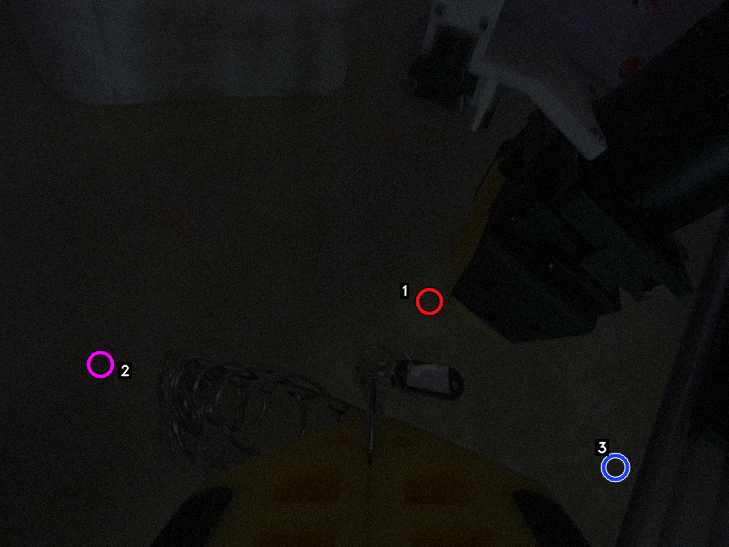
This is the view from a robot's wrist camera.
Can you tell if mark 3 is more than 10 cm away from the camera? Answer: yes
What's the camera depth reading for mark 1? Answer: 33 cm
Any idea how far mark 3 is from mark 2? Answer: 33 cm
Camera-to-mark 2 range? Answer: 25 cm
